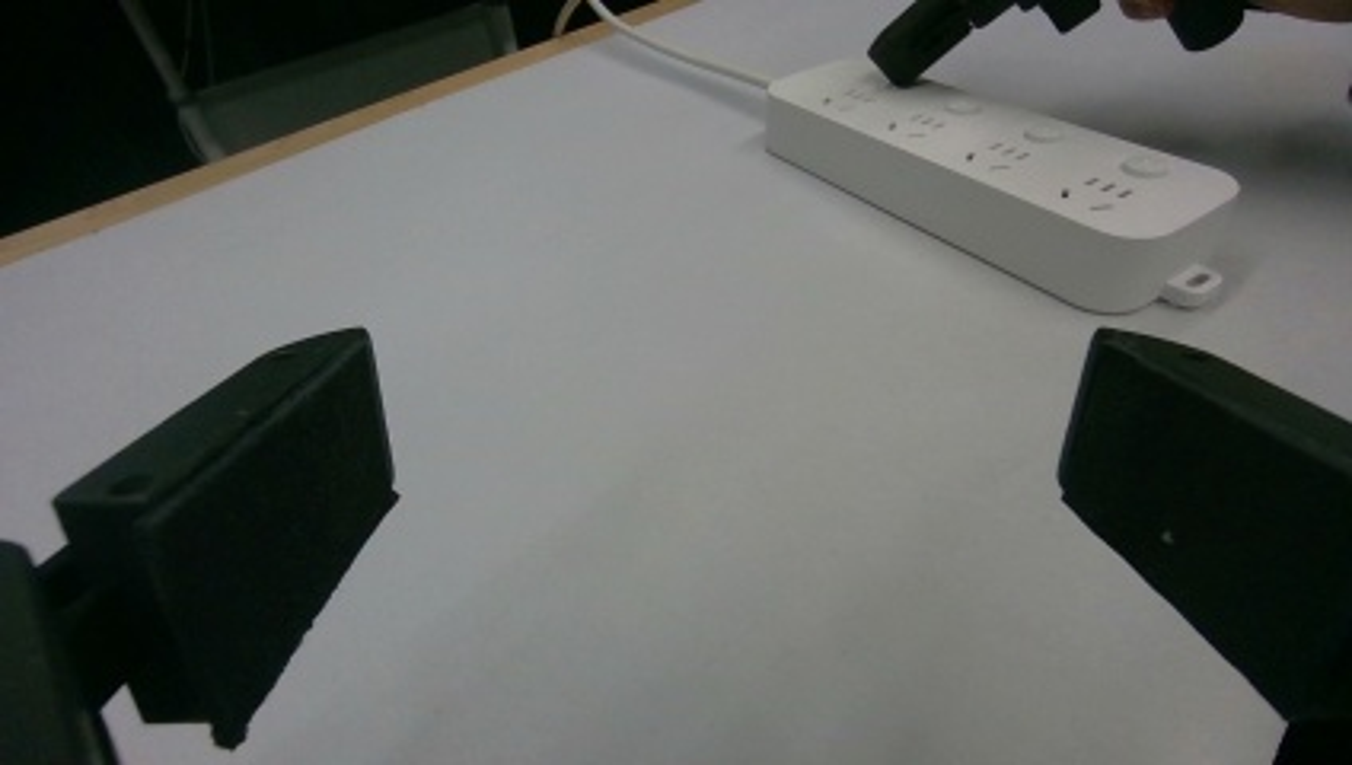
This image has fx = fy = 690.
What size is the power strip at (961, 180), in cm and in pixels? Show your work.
Actual size ~ 19.9 cm
Opposite edges: (765, 120), (1207, 256)
Size in the image = sqrt((1207 - 765)**2 + (256 - 120)**2) = 462 px
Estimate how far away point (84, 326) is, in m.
0.31
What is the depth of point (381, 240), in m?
0.34
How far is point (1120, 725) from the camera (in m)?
0.15
